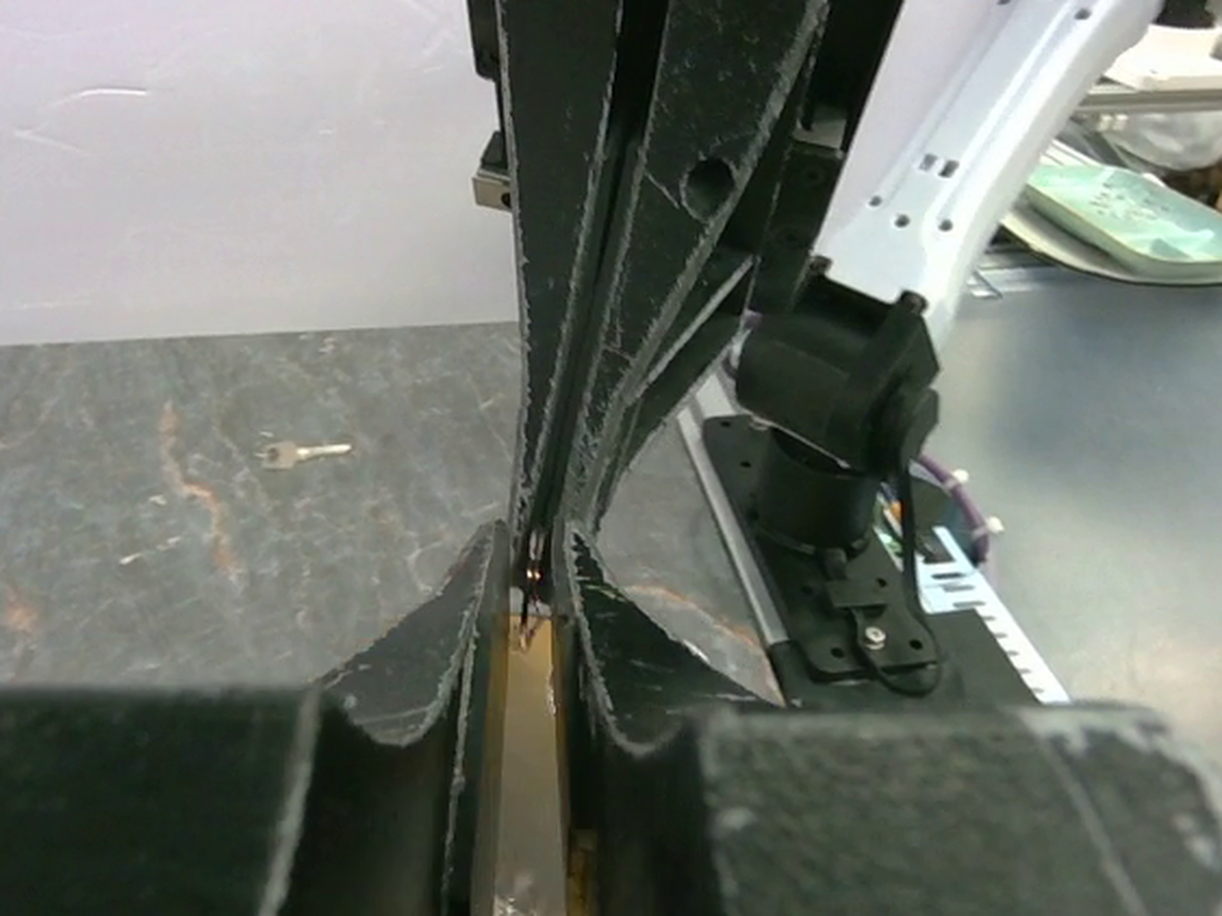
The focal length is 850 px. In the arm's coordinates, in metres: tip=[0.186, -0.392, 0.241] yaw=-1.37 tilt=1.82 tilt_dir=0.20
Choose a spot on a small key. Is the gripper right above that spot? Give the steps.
Small key: at (278, 456)
Where the gripper would land: (531, 556)
Offset right in the image: about -0.165 m
Offset up in the image: about 0.305 m
Image right, in the arm's axes = (cos(yaw), sin(yaw)) = (cos(-1.37), sin(-1.37)) = (0.199, -0.980)
Image up, in the arm's axes = (-sin(yaw), cos(yaw)) = (0.980, 0.199)
Move = offset right * image right + offset up * image up = -0.165 * (0.199, -0.980) + 0.305 * (0.980, 0.199) = (0.266, 0.222) m
New position = tip + move = (0.186, -0.392) + (0.266, 0.222) = (0.452, -0.170) m
Distance to move = sqrt(0.266^2 + 0.222^2) = 0.346 m
Lined up (within 0.02 m)? 0.346 >= 0.02, so no
